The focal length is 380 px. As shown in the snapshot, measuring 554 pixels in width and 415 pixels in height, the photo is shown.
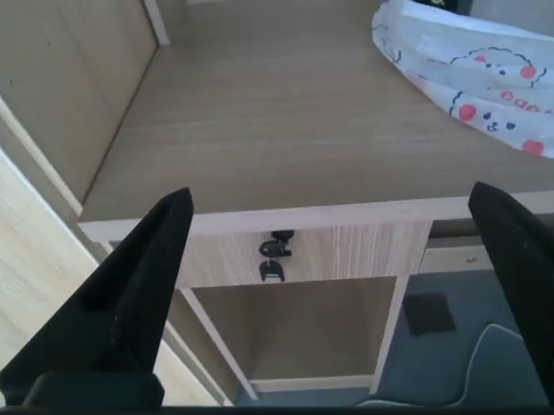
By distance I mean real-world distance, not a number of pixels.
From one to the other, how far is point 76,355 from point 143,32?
51.5 centimetres

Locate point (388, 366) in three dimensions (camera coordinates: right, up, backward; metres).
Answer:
(0.266, -0.378, -0.873)

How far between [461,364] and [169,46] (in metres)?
0.885

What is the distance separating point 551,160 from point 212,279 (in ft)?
1.168

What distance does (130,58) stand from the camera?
18.15 inches

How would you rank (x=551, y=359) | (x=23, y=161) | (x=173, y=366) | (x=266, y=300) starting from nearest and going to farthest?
(x=551, y=359), (x=23, y=161), (x=173, y=366), (x=266, y=300)

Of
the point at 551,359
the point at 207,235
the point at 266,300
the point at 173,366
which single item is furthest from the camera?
the point at 266,300

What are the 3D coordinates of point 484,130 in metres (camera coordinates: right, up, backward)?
(0.196, 0.072, -0.348)

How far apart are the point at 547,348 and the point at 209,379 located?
690 mm

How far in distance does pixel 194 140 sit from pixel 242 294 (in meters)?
0.438

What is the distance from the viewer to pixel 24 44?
29.7 cm

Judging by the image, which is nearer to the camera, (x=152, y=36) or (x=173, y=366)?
(x=152, y=36)

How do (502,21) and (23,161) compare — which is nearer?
(23,161)

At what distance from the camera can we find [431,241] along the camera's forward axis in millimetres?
396

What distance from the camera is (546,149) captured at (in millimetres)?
321

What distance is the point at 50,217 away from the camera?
0.336 m

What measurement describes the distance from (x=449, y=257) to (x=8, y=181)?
0.417 metres

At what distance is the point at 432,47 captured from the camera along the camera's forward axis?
34.6cm

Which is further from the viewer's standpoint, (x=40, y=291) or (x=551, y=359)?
(x=40, y=291)

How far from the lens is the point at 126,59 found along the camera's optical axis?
0.451 metres

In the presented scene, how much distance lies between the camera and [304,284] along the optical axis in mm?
892

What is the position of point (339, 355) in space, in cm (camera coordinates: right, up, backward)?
(13.5, -31.5, -78.4)

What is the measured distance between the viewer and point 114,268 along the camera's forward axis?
9.4 cm
